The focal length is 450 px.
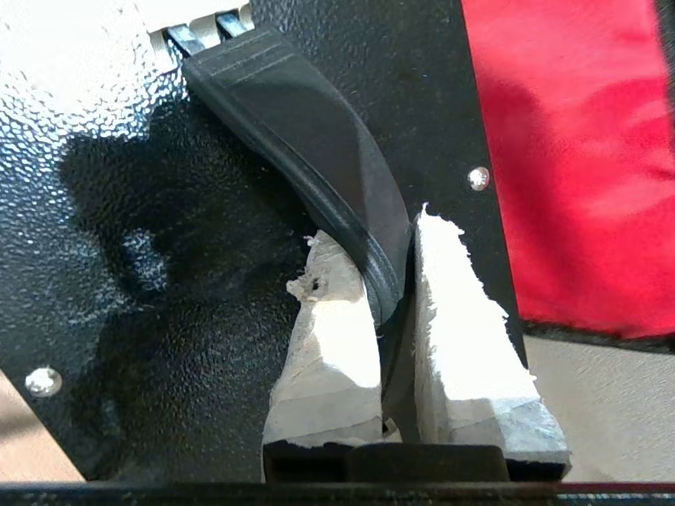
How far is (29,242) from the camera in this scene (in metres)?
0.098

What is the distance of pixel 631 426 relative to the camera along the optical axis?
0.284 meters

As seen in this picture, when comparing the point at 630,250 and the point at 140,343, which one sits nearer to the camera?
the point at 140,343

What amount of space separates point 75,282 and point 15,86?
0.138ft

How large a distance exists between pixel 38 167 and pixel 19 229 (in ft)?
0.045

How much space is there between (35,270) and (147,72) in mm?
50

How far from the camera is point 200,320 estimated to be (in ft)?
0.389

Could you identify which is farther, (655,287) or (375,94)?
(655,287)

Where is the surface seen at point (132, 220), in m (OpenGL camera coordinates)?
(-0.047, 0.007, -0.105)

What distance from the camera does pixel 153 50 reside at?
0.325 feet

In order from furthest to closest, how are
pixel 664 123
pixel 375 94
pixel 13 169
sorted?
pixel 664 123 → pixel 375 94 → pixel 13 169

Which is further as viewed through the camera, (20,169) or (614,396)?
(614,396)

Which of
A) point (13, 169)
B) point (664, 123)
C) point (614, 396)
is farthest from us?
point (614, 396)

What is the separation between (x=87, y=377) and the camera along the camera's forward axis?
0.367 ft

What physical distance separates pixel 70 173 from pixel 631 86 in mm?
212

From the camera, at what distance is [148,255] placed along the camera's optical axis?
0.109 meters

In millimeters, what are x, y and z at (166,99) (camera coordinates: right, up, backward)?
(-38, 34, -102)

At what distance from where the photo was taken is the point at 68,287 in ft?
0.339

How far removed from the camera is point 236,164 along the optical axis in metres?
0.112

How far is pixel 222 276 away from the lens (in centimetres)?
11.8

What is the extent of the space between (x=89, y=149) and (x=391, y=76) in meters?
0.080

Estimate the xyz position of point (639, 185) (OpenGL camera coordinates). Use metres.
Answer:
(0.139, 0.031, -0.204)
